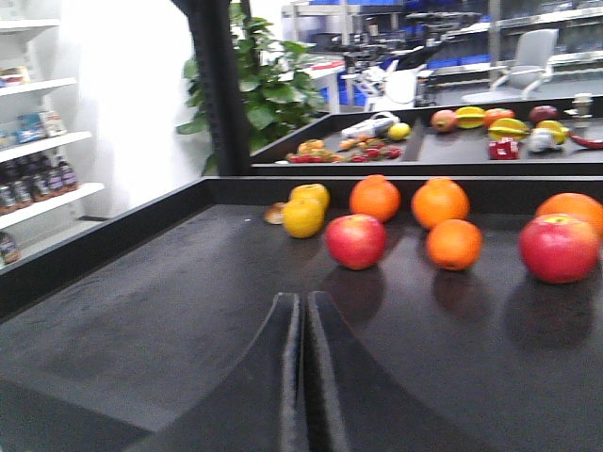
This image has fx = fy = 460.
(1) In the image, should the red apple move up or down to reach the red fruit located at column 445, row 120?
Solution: up
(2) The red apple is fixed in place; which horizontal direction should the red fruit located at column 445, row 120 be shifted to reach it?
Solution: left
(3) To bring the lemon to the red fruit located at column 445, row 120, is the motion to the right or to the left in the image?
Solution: right
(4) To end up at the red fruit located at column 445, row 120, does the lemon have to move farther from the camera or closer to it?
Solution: farther
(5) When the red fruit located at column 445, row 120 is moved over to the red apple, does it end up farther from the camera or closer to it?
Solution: closer
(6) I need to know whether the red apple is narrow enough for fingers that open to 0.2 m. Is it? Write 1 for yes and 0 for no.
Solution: 1
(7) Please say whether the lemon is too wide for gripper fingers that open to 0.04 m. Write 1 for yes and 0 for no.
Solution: 1
